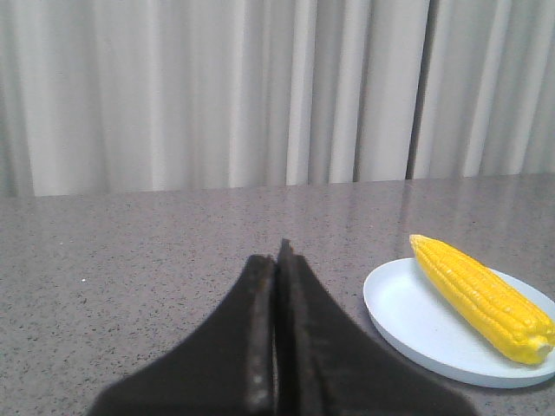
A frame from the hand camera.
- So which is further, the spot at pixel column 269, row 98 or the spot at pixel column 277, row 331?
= spot at pixel column 269, row 98
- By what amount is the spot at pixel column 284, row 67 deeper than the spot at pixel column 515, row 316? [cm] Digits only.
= 38.9
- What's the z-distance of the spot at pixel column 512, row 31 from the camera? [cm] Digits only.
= 80.3
